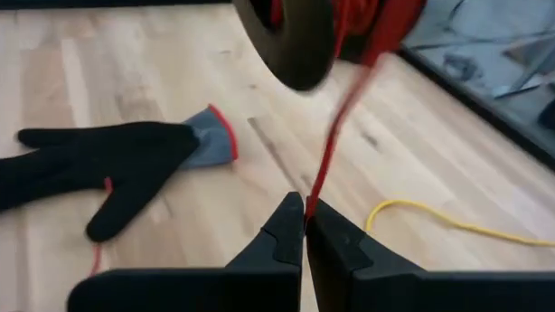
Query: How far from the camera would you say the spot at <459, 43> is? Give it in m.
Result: About 2.833 metres.
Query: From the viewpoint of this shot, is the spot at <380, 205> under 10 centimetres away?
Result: No
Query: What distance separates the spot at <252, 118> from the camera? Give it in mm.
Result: It's 364 millimetres away.
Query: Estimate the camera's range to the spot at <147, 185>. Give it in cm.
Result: Somewhere near 26.2 centimetres.
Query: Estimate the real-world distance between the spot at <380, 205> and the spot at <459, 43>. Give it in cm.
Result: Just about 324.4 centimetres.
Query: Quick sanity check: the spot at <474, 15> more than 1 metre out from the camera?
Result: Yes
